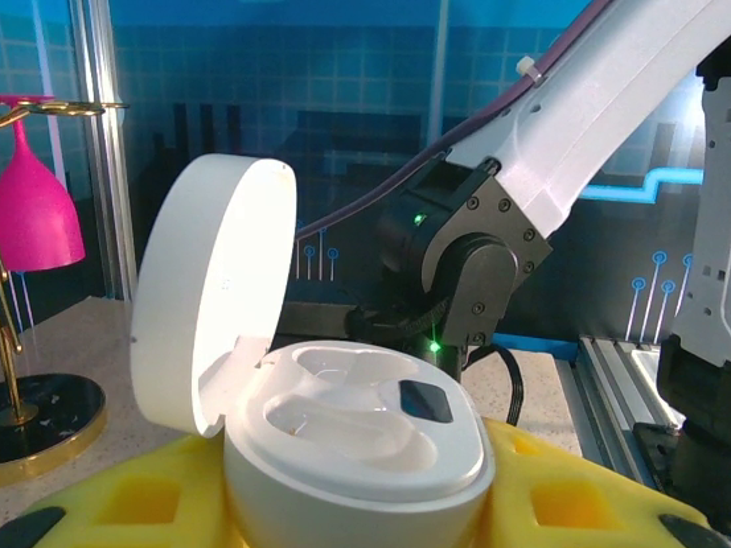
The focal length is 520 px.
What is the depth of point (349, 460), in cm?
6.4
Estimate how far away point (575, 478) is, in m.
0.068
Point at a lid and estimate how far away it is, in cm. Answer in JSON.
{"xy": [216, 263], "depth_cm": 6.0}
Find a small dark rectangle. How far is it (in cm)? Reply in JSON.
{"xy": [422, 400], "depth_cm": 8.2}
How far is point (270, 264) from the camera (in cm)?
10.0
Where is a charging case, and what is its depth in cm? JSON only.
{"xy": [360, 460], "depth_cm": 6.5}
